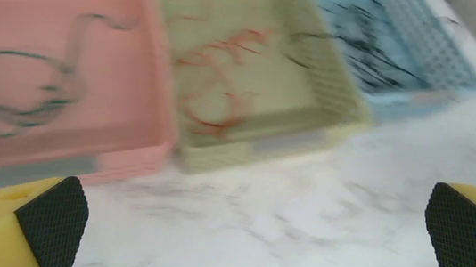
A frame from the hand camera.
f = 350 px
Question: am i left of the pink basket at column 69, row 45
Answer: no

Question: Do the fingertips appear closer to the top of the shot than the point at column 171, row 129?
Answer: No.

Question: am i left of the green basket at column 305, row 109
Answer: yes

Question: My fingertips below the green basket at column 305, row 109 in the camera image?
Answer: Yes.

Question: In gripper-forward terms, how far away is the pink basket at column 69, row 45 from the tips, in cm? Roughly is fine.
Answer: Still 33 cm.

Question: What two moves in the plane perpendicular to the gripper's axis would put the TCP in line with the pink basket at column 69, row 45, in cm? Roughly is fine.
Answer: The alignment correction needed for the pink basket at column 69, row 45 in the end effector's frame is 23 cm to the left and 9 cm down.

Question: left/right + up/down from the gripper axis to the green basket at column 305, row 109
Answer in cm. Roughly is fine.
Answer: It's 6 cm to the right and 18 cm down.

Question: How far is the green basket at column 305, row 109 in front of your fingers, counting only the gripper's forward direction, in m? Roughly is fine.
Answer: 0.33 m from the fingertips.

